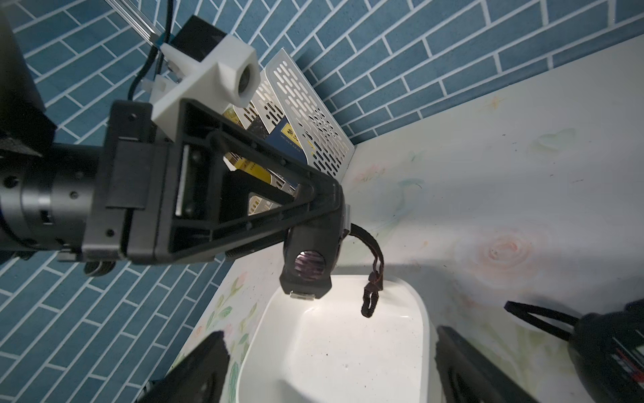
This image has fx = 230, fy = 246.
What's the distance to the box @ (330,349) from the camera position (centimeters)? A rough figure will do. Approx. 31 centimeters.
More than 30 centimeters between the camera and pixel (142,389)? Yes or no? Yes.
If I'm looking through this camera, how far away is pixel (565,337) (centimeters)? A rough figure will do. Approx. 18 centimeters.
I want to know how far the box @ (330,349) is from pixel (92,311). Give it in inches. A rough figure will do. Approx. 24 inches.
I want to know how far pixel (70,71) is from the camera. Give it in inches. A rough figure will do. Approx. 22 inches.
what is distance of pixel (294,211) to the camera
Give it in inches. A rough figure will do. Approx. 5 inches.
